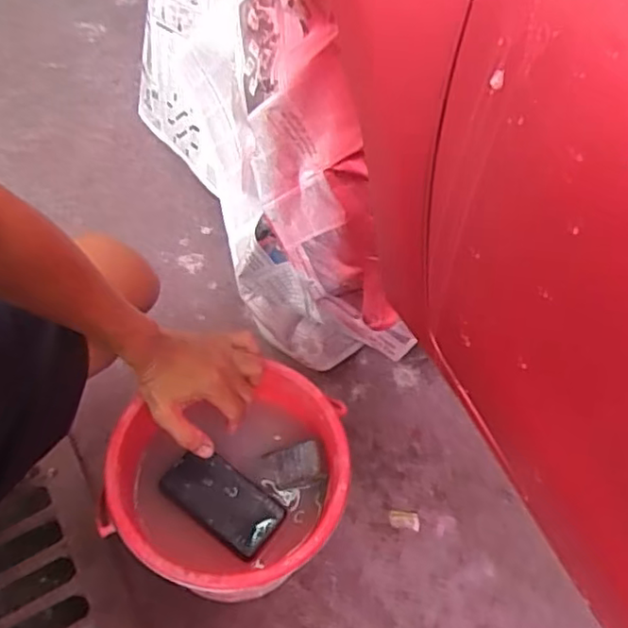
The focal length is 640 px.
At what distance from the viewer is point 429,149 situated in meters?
0.595

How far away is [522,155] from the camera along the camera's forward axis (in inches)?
16.74

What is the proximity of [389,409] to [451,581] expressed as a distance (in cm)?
25.0

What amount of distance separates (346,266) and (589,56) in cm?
49.3

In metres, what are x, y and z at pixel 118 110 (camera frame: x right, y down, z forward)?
(-0.392, -0.407, 1.264)

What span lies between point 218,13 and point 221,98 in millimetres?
127

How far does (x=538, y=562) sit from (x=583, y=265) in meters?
0.594

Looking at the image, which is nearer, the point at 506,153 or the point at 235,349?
the point at 506,153

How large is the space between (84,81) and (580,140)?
1207 mm

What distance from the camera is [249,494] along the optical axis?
69.0 cm

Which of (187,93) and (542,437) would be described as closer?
(542,437)

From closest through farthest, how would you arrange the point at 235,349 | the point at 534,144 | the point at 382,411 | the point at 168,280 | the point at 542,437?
1. the point at 534,144
2. the point at 542,437
3. the point at 235,349
4. the point at 382,411
5. the point at 168,280

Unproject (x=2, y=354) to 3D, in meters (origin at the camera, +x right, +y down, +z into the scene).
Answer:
(-0.306, 0.040, 0.621)

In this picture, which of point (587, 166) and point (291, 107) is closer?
point (587, 166)

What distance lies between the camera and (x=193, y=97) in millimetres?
1074

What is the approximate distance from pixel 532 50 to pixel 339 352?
2.126ft

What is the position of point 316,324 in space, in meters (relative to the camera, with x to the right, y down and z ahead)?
(0.005, 0.016, 1.007)

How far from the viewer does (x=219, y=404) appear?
0.664 m

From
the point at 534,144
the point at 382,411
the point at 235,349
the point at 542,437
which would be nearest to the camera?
the point at 534,144

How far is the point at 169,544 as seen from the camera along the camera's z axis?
664mm

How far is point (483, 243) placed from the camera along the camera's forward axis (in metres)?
0.508

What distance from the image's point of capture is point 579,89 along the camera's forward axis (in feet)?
1.197

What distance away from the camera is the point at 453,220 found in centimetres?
55.6
